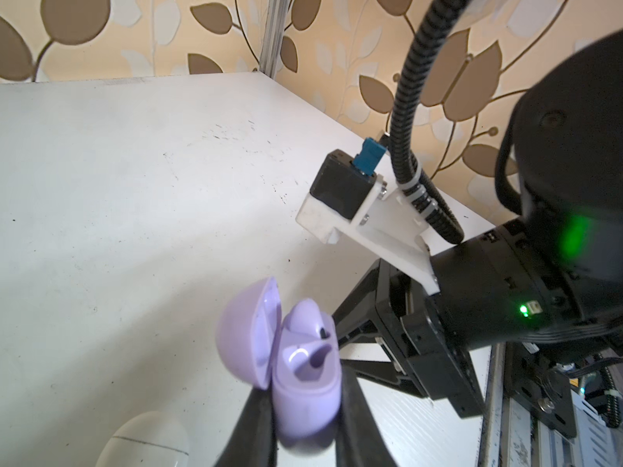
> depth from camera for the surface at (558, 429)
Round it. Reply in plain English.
27 centimetres.
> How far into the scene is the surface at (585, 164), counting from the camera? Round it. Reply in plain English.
Maybe 7 centimetres.
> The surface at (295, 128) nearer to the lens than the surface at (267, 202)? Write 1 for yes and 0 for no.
0
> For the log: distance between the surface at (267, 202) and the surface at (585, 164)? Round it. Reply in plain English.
Somewhere around 33 centimetres.
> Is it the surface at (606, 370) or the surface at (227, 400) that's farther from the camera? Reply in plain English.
My answer is the surface at (606, 370).
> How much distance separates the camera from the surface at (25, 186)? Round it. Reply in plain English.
I'd estimate 27 centimetres.
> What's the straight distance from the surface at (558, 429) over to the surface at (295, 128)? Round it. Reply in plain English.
Somewhere around 56 centimetres.
